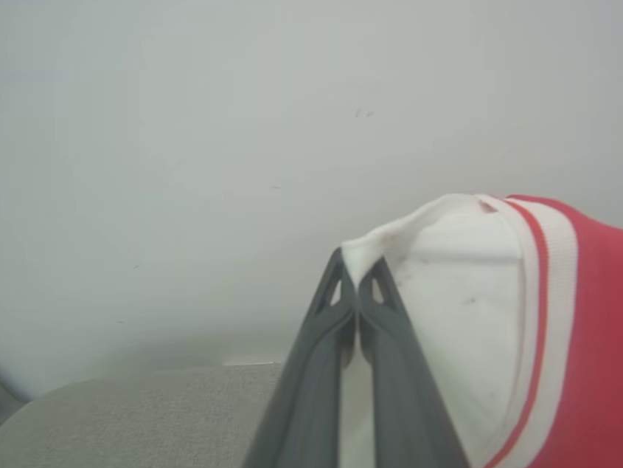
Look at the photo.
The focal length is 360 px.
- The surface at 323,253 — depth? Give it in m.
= 0.508
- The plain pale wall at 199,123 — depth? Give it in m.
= 0.432
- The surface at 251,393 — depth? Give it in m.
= 0.410
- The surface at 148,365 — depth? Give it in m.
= 0.652
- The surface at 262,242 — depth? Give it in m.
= 0.510
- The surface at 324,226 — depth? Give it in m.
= 0.484
